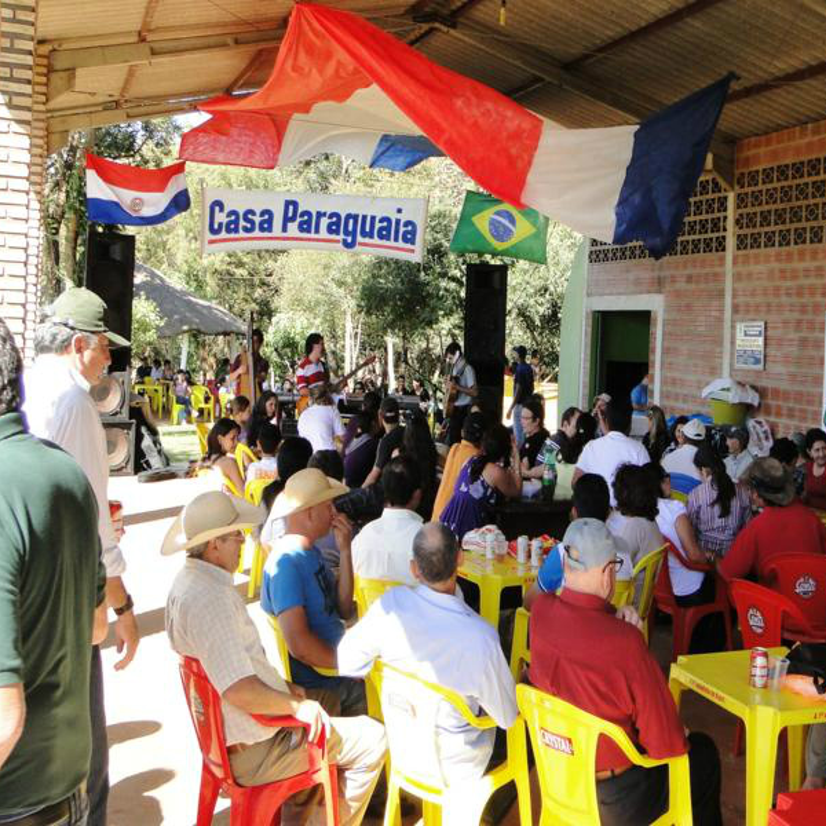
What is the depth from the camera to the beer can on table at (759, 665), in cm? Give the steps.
Edges: (760, 647), (759, 688)
Actual size across the line of sight ≈ 12.9 cm
Size in the image = √((760 − 759)² + (688 − 647)²) = 41 px
Focal length ≈ 1020 px
Depth = focal length × actual size / size in the image = 1020 × 12.9 / 41 = 320.9 cm
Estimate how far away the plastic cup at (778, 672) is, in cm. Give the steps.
Edges: (781, 656), (775, 688)
Actual size across the line of sight ≈ 10.6 cm
Size in the image = √((781 − 775)² + (688 − 656)²) = 33 px
Depth = focal length × actual size / size in the image = 1020 × 10.6 / 33 = 327.6 cm
